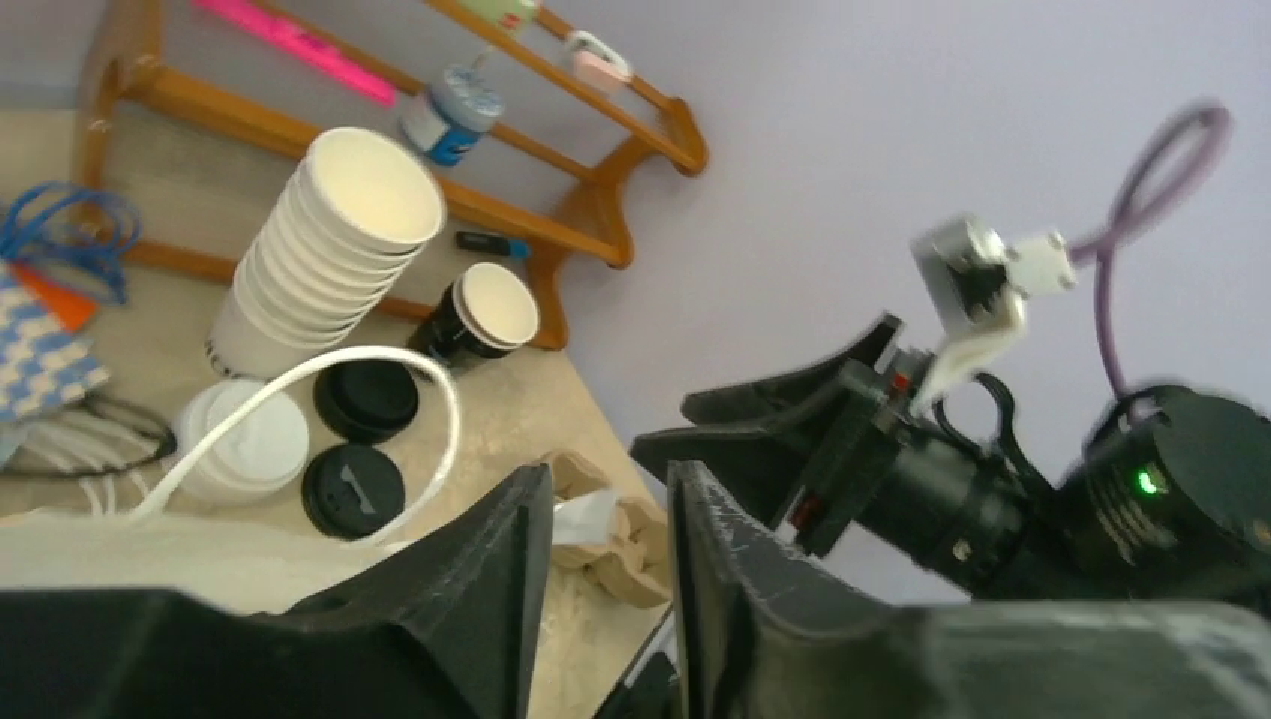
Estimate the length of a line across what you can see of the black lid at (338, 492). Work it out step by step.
Actual size ≈ 8.3 cm
Edges: (302, 492), (403, 492)
Size in the image = 403 − 302 = 101 px
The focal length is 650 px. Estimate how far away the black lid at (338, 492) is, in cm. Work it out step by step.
Depth = focal length × actual size ÷ size in the image = 650 × 8.3 ÷ 101 = 53.4 cm
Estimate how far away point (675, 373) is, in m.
0.858
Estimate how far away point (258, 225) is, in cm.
60.6
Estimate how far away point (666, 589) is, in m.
0.687
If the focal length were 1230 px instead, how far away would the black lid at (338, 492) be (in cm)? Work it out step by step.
Depth = focal length × actual size ÷ size in the image = 1230 × 8.3 ÷ 101 = 101.1 cm
